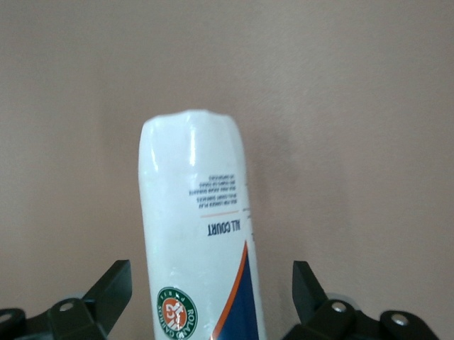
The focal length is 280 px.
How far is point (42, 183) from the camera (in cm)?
24.8
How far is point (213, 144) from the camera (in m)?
0.160
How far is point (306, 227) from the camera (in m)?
0.215
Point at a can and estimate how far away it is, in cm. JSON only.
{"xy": [195, 213], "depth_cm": 15.6}
